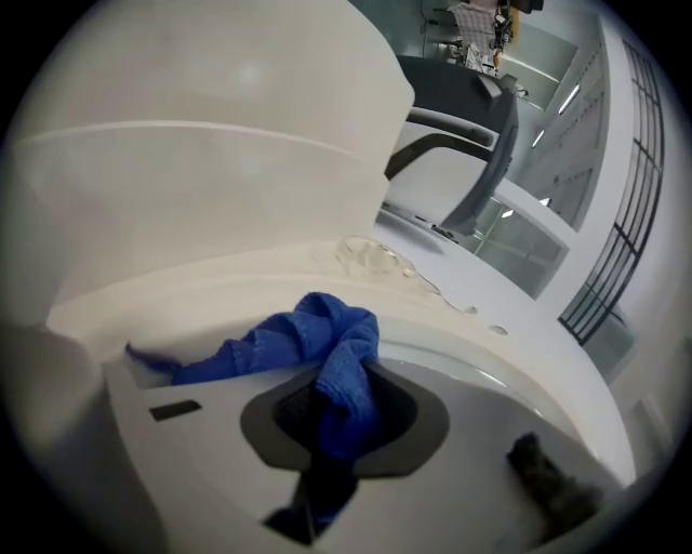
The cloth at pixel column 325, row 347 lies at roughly 3.9 inches from the camera.
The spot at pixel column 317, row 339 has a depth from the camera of 3.9 inches.
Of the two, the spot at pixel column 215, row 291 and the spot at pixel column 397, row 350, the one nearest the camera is the spot at pixel column 215, row 291.
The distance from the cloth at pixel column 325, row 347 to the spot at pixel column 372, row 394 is 1.6 inches.
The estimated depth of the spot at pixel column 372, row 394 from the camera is 3.1 inches.
